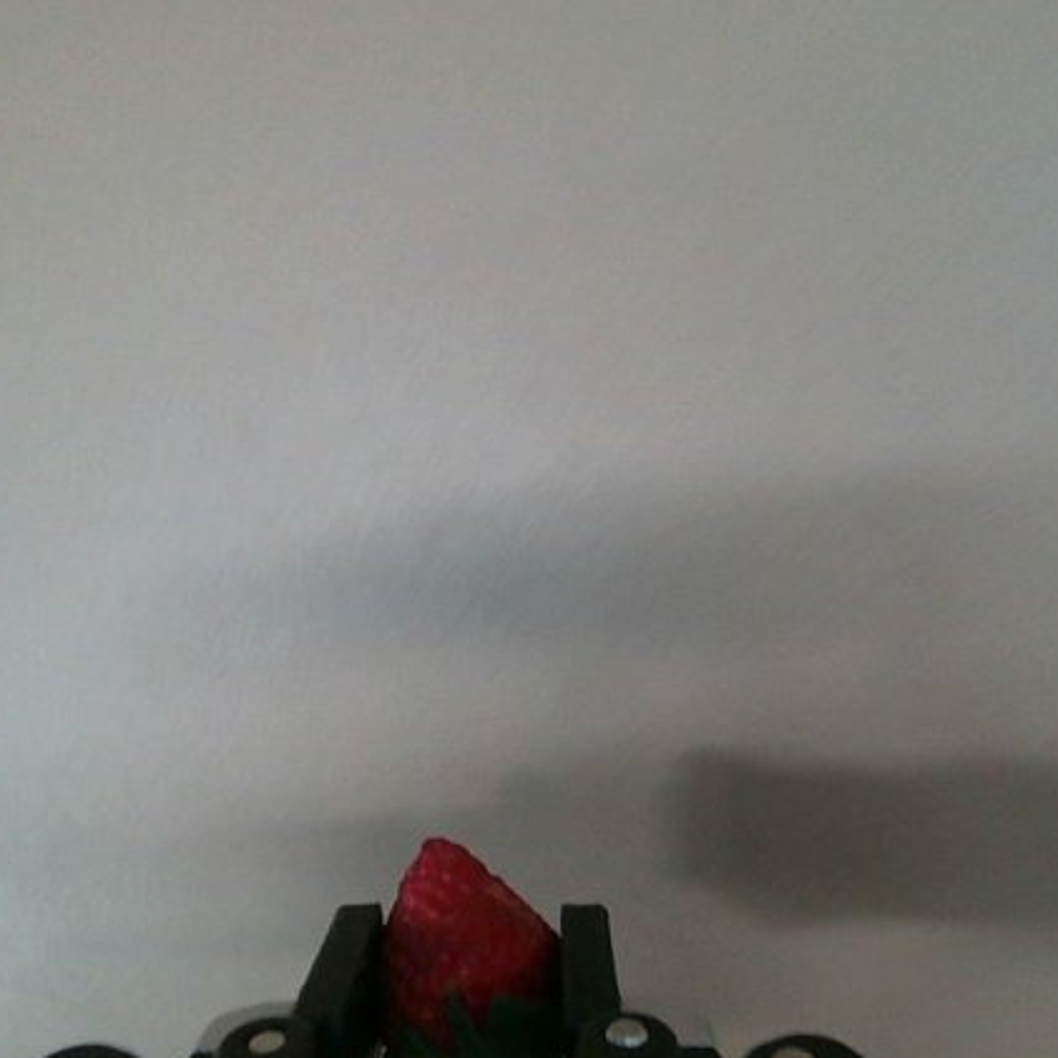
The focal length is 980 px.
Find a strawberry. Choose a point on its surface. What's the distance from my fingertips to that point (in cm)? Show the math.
Where the fingertips would meet: at (472, 961), depth ≈ 16.4 cm
Strawberry: at (468, 978), depth ≈ 13.9 cm
Forward = object depth - fingertip depth = 13.9 - 16.4 = -2.5 cm
Right of the fingertips ≈ 0.1 cm
Down from the fingertips ≈ -0.6 cm
Distance = √(forward² + right² + down²) = √((-2.5)² + 0.1² + (-0.6)²) = 2.6 cm
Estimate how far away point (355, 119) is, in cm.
19.3
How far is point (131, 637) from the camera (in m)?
0.252
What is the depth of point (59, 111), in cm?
22.6
